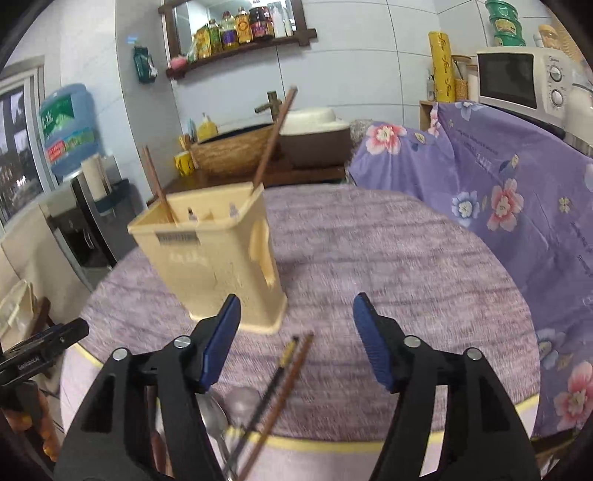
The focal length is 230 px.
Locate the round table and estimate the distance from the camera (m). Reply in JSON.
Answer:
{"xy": [389, 259], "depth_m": 0.313}

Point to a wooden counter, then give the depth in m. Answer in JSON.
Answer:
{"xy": [297, 174], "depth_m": 0.702}

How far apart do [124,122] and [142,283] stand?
0.758 m

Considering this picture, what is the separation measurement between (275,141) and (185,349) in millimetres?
176

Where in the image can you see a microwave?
(519, 78)

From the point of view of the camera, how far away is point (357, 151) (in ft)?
2.256

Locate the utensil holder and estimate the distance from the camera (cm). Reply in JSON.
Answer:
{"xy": [219, 255], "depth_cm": 18.0}

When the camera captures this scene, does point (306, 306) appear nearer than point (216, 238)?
No

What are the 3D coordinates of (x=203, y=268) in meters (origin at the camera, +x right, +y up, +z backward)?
(-0.086, -0.027, -0.195)

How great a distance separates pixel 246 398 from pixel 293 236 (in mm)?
276

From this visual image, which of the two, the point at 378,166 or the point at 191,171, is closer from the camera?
the point at 378,166

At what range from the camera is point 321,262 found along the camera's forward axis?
1.100 ft

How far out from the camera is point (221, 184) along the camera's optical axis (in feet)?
2.429

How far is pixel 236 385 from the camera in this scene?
198mm

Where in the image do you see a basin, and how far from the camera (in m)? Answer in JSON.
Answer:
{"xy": [234, 152], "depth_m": 0.711}

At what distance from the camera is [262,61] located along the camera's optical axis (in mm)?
841

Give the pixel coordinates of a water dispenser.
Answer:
[70,148]

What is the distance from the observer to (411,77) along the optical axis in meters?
0.825

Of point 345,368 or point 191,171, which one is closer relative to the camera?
point 345,368

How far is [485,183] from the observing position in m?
0.530

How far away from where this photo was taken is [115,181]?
0.750 m

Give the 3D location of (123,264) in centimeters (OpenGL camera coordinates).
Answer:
(-40.8, -6.0, -41.8)

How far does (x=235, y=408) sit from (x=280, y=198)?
454 mm
